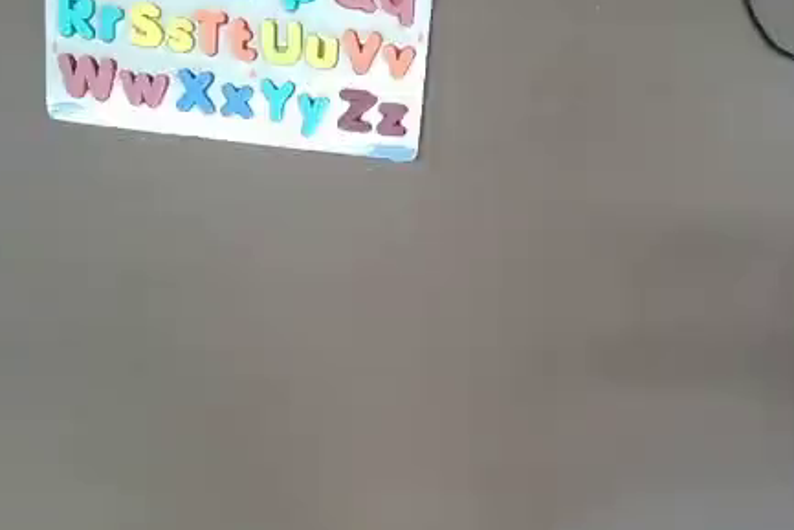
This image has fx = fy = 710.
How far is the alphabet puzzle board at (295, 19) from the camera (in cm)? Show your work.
Actual span ~ 30.1 cm
Edge pixels: (46, 19), (430, 19)
Span in pixels = 430 - 46 = 384 px
Distance = focal length * actual span / span in pixels = 710 * 30.1 / 384 = 55.7 cm
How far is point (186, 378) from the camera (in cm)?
62.6
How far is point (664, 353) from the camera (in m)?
0.626
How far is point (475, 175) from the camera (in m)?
0.587
